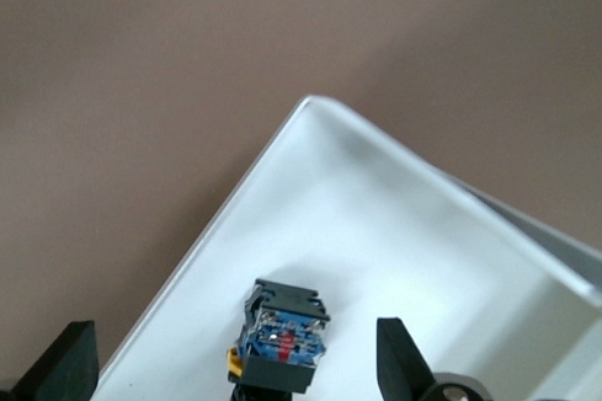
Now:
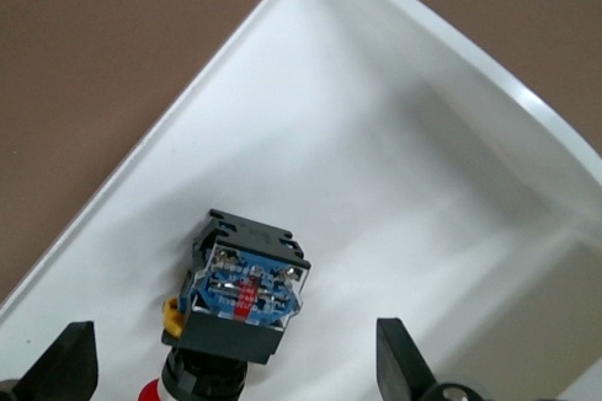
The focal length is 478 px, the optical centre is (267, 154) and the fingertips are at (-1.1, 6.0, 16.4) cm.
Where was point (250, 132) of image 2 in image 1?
[282, 222]
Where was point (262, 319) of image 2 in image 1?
[299, 360]
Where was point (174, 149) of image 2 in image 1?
[226, 239]
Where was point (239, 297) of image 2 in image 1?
[280, 345]
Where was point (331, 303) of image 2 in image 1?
[357, 345]
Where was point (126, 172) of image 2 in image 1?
[192, 260]
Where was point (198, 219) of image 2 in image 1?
[248, 287]
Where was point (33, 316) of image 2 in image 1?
[133, 367]
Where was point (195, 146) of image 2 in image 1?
[241, 235]
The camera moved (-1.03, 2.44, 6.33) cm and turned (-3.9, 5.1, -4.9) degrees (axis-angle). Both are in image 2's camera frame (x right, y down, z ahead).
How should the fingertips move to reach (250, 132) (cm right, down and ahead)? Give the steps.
Match in image 1: (282, 222)
Lens distortion: small
Corrected for the turn = (282, 222) rotated by (3.9, -5.1, 4.9) degrees = (235, 188)
Shift in y = 188 - 132 = 56 px
Pixels from centre = 188 - 154 = 34 px
Depth = (focal length · move down - pixels from centre · move ahead) / shift = (478 · 2.44 - 34 · 6.33) / 56 = (1166.32 - 215.22) / 56 = 951.1 / 56 = 17.0 cm
Right of the camera = (x - centre x) · depth / focal length = (250 - 267) · 17.0 / 478 = -0.6 cm
Down from the camera = (y - centre y) · depth / focal length = (132 - 154) · 17.0 / 478 = -0.8 cm
From the fingertips = (right, down, depth) - fingertips = (-0.6, -0.8, 17.0) - (-1.1, 6.0, 16.4) = (0.5, -6.8, 0.6) cm
Between the fingers? no
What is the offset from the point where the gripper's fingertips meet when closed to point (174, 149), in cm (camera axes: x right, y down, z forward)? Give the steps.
Match in image 1: (226, 239)
Lens distortion: small
Corrected for the turn = (226, 239) rotated by (3.9, -5.1, 4.9) degrees = (178, 201)
Shift in y = 201 - 149 = 52 px
Pixels from centre = 201 - 154 = 47 px
Depth = (focal length · move down - pixels from centre · move ahead) / shift = (478 · 2.44 - 47 · 6.33) / 52 = (1166.32 - 297.51) / 52 = 868.81 / 52 = 16.7 cm
Right of the camera = (x - centre x) · depth / focal length = (174 - 267) · 16.7 / 478 = -3.2 cm
Down from the camera = (y - centre y) · depth / focal length = (149 - 154) · 16.7 / 478 = -0.2 cm
From the fingertips = (right, down, depth) - fingertips = (-3.2, -0.2, 16.7) - (-1.1, 6.0, 16.4) = (-2.1, -6.2, 0.3) cm
Between the fingers? no
